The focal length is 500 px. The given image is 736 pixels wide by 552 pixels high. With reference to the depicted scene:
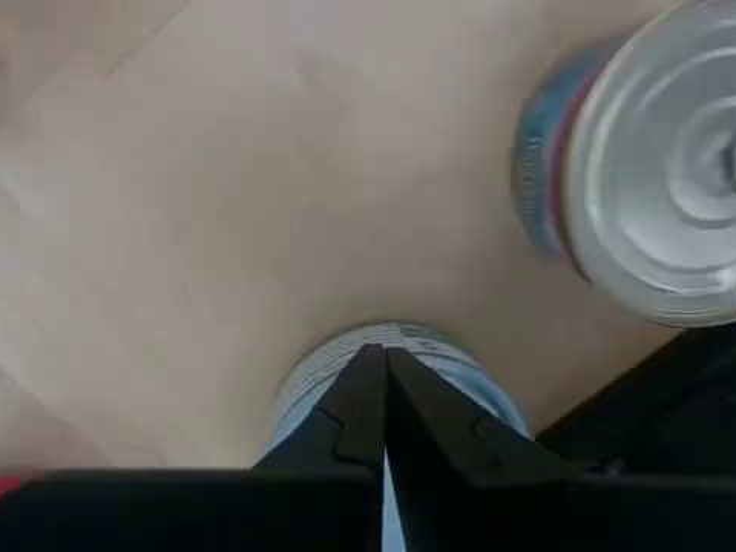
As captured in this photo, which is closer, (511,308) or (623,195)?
(623,195)

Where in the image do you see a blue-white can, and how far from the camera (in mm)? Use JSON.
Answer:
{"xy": [445, 356], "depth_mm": 158}

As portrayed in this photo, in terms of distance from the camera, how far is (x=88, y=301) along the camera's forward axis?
0.16 m

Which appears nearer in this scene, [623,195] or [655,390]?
[623,195]

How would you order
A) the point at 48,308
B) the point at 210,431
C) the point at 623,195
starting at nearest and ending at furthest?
the point at 623,195 < the point at 48,308 < the point at 210,431

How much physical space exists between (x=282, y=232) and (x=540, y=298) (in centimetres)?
9.6

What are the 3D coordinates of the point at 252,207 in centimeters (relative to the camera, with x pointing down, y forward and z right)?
(-2.2, 15.9, -3.8)

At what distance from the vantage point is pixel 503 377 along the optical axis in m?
0.19

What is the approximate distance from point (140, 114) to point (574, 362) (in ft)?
0.58

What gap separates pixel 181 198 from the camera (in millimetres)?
155

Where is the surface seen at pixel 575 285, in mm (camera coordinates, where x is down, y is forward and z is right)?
(4, 185, 76)

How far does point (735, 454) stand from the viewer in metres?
0.14

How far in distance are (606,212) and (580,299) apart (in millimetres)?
63

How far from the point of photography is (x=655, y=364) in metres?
0.19

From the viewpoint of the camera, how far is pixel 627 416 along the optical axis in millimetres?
180

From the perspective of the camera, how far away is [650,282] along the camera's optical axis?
0.14 meters

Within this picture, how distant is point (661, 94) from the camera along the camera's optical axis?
0.13 meters

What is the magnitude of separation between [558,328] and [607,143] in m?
0.08
